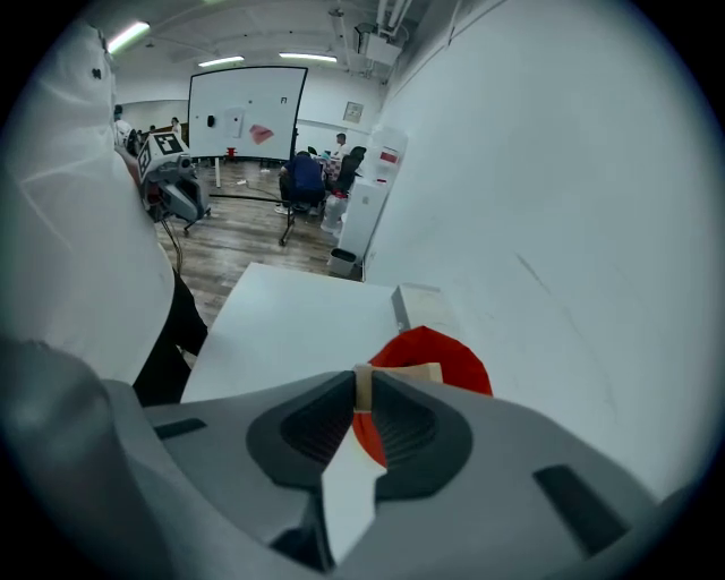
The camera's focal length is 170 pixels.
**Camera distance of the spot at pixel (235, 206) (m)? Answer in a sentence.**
The spot at pixel (235, 206) has a depth from the camera of 2.032 m.

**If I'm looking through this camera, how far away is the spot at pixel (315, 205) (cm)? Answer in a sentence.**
Relative to the camera, the spot at pixel (315, 205) sits at a depth of 228.1 cm.

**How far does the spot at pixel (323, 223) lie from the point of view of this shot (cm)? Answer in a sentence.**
From where the picture was taken, the spot at pixel (323, 223) is about 213.2 cm away.

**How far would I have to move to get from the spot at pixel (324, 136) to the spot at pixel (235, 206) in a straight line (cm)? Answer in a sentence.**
A straight line from the spot at pixel (324, 136) to the spot at pixel (235, 206) would be 313.6 cm long.

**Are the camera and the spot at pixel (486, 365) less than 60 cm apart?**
yes

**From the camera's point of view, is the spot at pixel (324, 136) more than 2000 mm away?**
yes

